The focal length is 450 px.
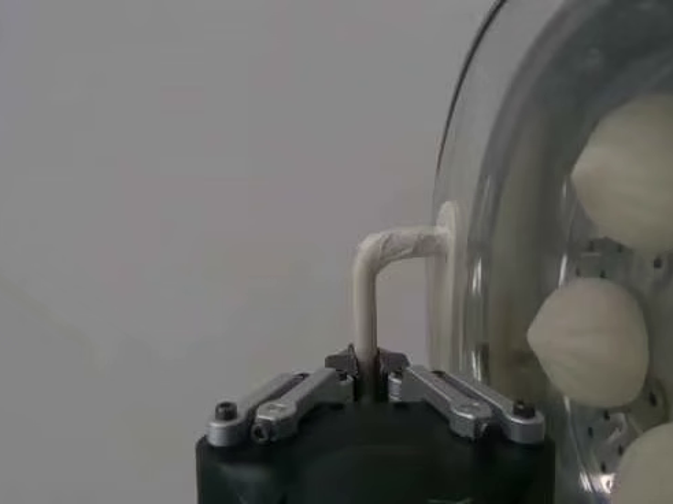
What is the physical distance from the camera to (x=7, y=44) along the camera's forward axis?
1.635 ft

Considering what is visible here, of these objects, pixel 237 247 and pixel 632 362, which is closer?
pixel 632 362

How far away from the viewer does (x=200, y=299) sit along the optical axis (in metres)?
0.501

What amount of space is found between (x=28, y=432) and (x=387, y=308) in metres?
0.410

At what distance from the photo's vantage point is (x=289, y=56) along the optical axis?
0.518 meters

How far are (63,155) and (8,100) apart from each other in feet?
0.273

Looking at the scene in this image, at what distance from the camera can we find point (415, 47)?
1.691 ft

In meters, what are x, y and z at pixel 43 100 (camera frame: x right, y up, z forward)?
(-0.328, 0.169, 0.500)

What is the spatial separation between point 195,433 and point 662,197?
47.7 centimetres

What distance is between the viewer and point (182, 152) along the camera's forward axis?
510mm

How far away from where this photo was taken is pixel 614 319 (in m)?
0.242

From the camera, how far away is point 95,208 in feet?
1.636

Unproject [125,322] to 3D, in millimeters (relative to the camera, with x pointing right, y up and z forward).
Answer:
(-232, -77, 494)

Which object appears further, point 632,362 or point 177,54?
point 177,54

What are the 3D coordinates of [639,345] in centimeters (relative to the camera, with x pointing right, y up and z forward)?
(16.1, -5.0, 23.6)

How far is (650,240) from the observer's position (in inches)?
8.34

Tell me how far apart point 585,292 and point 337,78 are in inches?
14.47

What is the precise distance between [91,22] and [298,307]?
40.5 centimetres

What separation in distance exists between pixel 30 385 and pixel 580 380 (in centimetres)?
52.5

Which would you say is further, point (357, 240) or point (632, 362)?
point (357, 240)

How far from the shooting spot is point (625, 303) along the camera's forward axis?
247 mm
